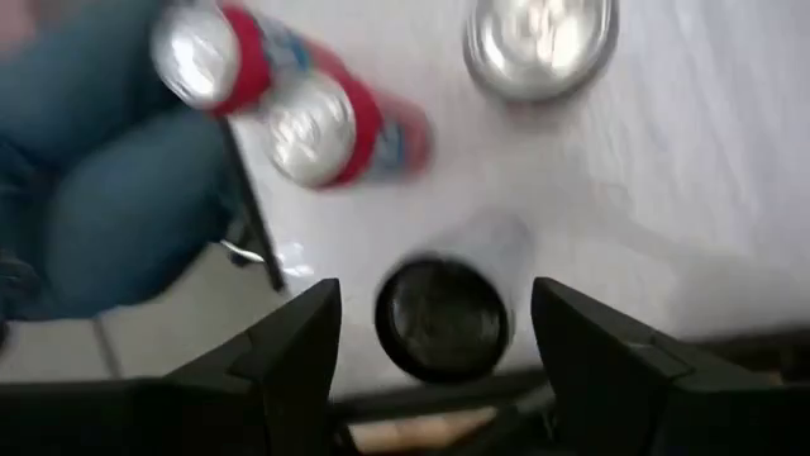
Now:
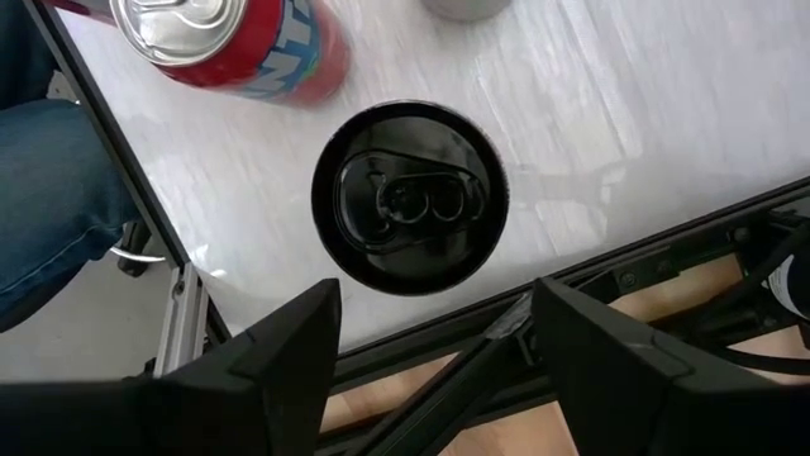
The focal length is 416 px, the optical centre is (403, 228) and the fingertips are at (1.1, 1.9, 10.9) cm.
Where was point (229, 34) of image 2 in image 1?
[339, 168]
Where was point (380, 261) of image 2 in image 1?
[416, 353]
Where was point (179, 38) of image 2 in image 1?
[305, 166]
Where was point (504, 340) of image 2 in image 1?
[529, 416]
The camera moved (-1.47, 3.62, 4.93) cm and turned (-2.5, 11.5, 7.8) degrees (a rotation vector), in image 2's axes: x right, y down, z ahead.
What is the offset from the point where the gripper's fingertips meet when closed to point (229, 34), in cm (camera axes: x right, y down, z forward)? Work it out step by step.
Same point in image 1: (339, 168)
Lens distortion: small
Without the rotation = (339, 168) rotated by (2.5, -11.5, -7.8) degrees = (239, 161)
Parallax in y = 161 - 34 = 127 px
Pixels from centre = 161 - 228 = -67 px
Depth = (focal length * move down - pixels from centre * move ahead) / parallax = (416 * 3.62 - (-67) * 4.93) / 127 = (1505.92 - (-330.31)) / 127 = 1836.23 / 127 = 14.5 cm
Right of the camera = (x - centre x) * depth / focal length = (229 - 403) * 14.5 / 416 = -6.1 cm
Down from the camera = (y - centre y) * depth / focal length = (34 - 228) * 14.5 / 416 = -6.8 cm
From the fingertips = (right, down, depth) - fingertips = (-6.1, -6.8, 14.5) - (1.1, 1.9, 10.9) = (-7.2, -8.7, 3.6) cm
Between the fingers? no
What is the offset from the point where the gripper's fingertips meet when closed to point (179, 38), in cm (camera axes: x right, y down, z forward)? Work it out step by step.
Same point in image 1: (305, 166)
Lens distortion: small
Without the rotation = (305, 166) rotated by (2.5, -11.5, -7.8) degrees = (201, 163)
Parallax in y = 163 - 38 = 125 px
Pixels from centre = 163 - 228 = -65 px
Depth = (focal length * move down - pixels from centre * move ahead) / parallax = (416 * 3.62 - (-65) * 4.93) / 125 = (1505.92 - (-320.45)) / 125 = 1826.37 / 125 = 14.6 cm
Right of the camera ~ -8.0 cm
Down from the camera ~ -6.8 cm
From the fingertips = (right, down, depth) - fingertips = (-8.0, -6.8, 14.6) - (1.1, 1.9, 10.9) = (-9.1, -8.7, 3.7) cm
Between the fingers? no
